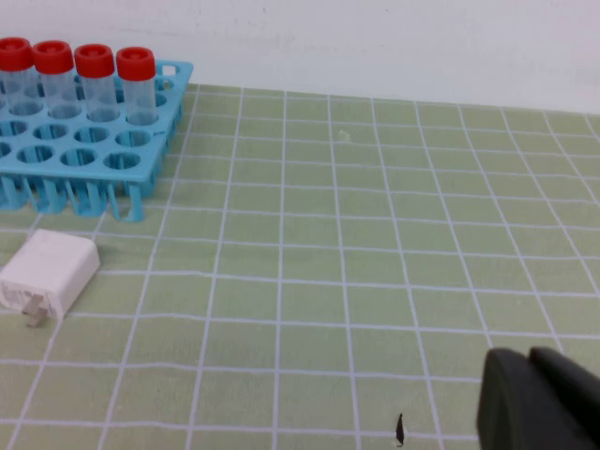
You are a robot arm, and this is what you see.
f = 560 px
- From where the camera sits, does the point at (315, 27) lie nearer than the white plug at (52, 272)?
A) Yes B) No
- B
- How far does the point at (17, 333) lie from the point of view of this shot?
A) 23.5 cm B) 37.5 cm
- B
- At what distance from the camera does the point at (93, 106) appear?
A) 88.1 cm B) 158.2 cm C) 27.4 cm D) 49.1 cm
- D
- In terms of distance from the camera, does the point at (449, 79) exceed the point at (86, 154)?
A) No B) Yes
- B
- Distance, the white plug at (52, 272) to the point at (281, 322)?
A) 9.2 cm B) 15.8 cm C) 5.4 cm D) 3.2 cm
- B
